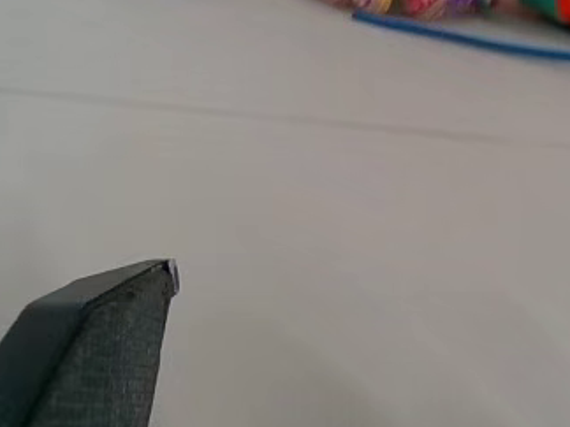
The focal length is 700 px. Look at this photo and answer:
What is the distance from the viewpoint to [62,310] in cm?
7.6

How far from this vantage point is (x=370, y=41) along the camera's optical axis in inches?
16.01

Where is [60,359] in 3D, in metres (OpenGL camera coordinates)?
(-0.022, -0.014, -0.070)

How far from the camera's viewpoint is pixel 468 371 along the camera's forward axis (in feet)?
0.524

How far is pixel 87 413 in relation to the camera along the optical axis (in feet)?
0.242

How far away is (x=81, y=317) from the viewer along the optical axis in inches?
2.95

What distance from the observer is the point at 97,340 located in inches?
3.05

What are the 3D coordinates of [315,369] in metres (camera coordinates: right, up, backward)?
(0.007, -0.036, -0.159)

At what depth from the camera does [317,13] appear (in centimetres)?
45.6

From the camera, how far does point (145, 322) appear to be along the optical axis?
9.4cm

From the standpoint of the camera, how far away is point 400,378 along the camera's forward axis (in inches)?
6.23
